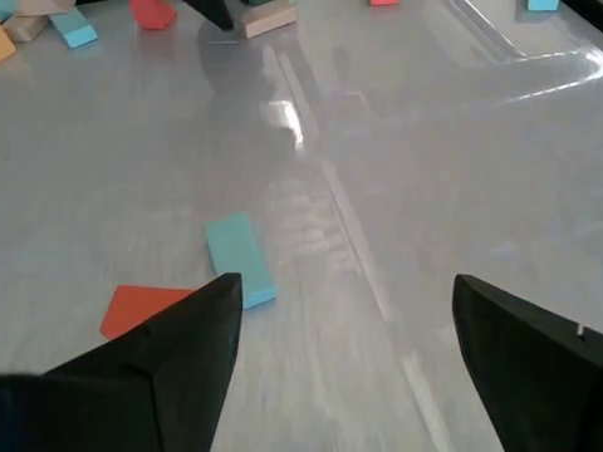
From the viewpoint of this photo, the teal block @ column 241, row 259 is 252 millimeters away.
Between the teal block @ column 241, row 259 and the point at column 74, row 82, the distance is 284 millimeters.
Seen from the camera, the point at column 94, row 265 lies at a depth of 272 millimeters.
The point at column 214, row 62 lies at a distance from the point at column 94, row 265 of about 235 millimeters.
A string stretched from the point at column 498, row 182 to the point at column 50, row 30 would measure 493 millimeters.
